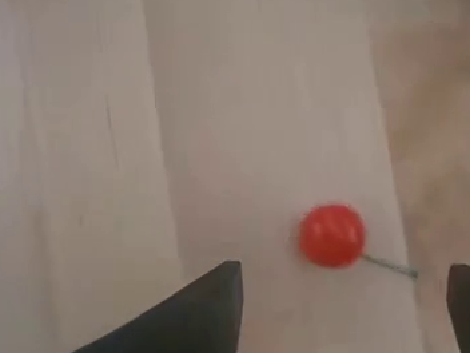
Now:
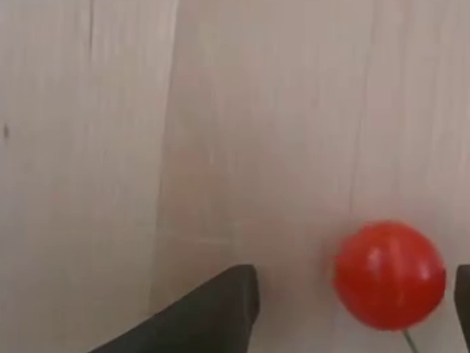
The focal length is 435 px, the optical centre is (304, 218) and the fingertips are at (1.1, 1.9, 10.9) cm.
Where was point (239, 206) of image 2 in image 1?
[227, 220]
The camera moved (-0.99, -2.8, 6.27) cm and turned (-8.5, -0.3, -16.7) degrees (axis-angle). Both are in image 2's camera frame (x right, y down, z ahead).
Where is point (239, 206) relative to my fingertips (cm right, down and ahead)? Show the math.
In image 1: (227, 220)
Lens distortion: small
Corrected for the turn = (227, 220) rotated by (8.5, 0.3, 16.7) degrees = (240, 134)
Shift in y = 134 − 206 = -72 px
Pixels from centre = 134 − 218 = -84 px
Depth = (focal length × move down − pixels from centre × move ahead) ÷ shift = (435 × (-2.8) − (-84) × 6.27) ÷ (-72) = (-1218 − (-526.68)) ÷ (-72) = -691.32 ÷ (-72) = 9.6 cm
Right of the camera = (x − centre x) × depth ÷ focal length = (239 − 304) × 9.6 ÷ 435 = -1.4 cm
Down from the camera = (y − centre y) × depth ÷ focal length = (206 − 218) × 9.6 ÷ 435 = -0.3 cm
Offset = (right, down, depth) − fingertips = (-1.4, -0.3, 9.6) − (1.1, 1.9, 10.9) = (-2.5, -2.2, -1.3) cm
Would the fingertips close on that exact spot? no
